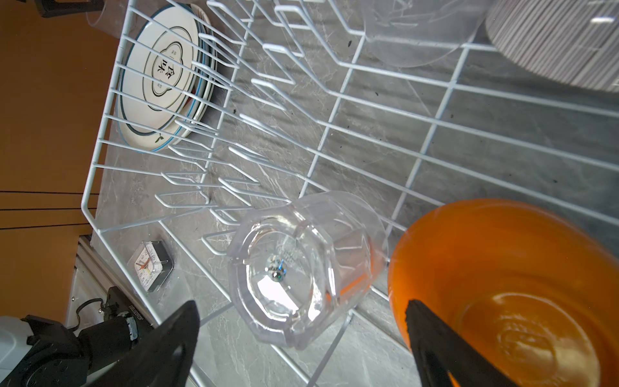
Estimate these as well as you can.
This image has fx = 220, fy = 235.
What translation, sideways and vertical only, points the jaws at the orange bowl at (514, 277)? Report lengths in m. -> 0.091 m to the right and 0.015 m up.
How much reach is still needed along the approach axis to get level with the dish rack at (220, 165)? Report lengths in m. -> Approximately 0.221 m.
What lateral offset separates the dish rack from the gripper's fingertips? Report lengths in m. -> 0.110 m to the left.
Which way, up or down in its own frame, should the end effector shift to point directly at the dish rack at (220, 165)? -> Down.
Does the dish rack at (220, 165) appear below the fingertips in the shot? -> No.
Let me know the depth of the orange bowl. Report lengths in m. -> Approximately 0.091 m.
